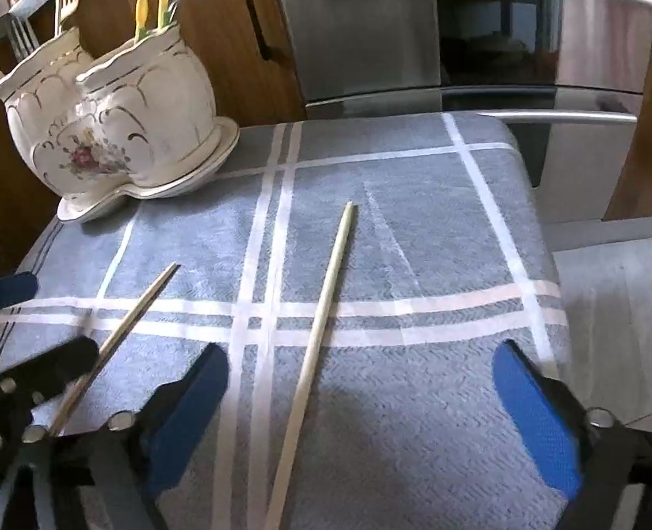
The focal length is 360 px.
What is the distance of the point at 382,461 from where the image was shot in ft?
0.369

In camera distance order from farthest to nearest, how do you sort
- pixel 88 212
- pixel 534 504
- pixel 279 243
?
1. pixel 88 212
2. pixel 279 243
3. pixel 534 504

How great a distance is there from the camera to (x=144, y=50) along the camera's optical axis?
0.532ft

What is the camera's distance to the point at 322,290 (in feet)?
0.546

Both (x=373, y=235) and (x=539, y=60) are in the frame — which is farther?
(x=539, y=60)

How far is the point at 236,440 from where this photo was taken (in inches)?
5.07

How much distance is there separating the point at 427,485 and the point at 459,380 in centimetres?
4.3

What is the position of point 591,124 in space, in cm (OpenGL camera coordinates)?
(41.3, 22.1, -40.8)

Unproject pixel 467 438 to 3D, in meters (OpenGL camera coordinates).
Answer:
(0.050, -0.064, -0.110)

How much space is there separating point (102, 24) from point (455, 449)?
2.102ft

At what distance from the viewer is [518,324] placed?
13.1 cm

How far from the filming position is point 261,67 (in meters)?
0.445

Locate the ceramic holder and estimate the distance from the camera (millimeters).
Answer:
[121,129], 182 millimeters

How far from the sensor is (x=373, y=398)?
5.09 inches

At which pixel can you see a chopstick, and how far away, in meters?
(311,365), 0.143 meters

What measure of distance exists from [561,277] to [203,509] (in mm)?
822

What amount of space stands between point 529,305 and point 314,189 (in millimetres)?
142

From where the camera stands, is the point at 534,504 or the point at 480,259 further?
the point at 480,259

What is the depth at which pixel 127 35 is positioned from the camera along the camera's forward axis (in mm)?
391
